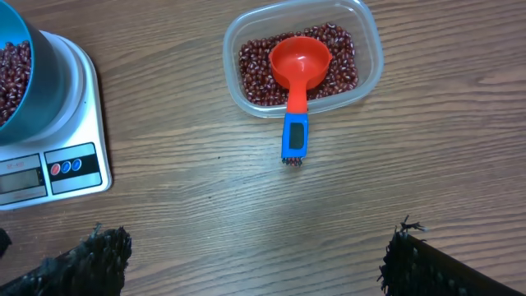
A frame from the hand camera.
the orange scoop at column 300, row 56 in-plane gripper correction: right: 45 millimeters, then up: 37 millimeters
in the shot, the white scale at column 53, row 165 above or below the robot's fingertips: above
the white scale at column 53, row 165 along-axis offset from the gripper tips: 220 millimeters
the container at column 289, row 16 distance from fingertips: 266 millimeters
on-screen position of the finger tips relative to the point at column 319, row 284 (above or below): above
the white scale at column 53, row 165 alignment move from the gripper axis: left: 263 millimeters, then down: 89 millimeters
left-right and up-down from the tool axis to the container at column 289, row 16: right: 30 millimeters, then up: 80 millimeters
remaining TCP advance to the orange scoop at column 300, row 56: 261 millimeters
